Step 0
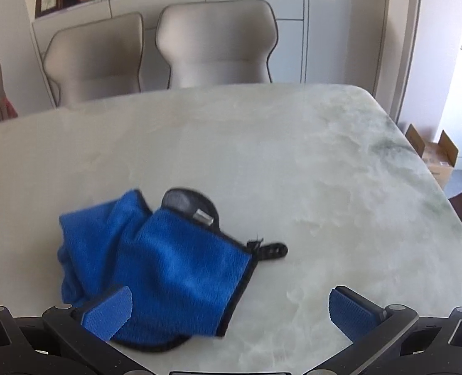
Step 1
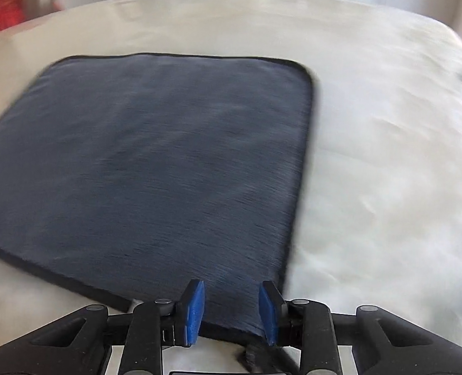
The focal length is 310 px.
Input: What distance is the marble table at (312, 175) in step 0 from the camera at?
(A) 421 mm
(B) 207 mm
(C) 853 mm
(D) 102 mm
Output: (A) 421 mm
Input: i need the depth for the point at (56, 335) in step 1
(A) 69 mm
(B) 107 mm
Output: (A) 69 mm
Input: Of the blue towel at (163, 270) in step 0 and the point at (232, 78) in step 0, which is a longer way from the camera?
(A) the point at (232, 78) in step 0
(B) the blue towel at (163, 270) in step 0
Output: (A) the point at (232, 78) in step 0
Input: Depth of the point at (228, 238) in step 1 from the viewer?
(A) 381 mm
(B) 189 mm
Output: (B) 189 mm
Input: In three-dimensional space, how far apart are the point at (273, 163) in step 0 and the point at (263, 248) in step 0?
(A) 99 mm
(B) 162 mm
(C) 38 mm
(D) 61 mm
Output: (B) 162 mm
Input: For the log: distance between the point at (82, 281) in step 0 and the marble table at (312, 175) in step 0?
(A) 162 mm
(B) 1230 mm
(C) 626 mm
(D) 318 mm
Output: (D) 318 mm
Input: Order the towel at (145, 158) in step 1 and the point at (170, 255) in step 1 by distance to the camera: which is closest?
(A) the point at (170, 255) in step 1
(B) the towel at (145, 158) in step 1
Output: (A) the point at (170, 255) in step 1
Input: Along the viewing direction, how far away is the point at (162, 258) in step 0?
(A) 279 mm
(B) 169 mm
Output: (A) 279 mm
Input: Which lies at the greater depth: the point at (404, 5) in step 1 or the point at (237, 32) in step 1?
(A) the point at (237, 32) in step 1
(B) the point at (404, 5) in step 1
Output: (B) the point at (404, 5) in step 1
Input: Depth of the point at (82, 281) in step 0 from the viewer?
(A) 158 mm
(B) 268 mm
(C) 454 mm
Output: (B) 268 mm
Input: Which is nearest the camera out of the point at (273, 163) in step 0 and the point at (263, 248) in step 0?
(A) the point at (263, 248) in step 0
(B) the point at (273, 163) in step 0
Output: (A) the point at (263, 248) in step 0
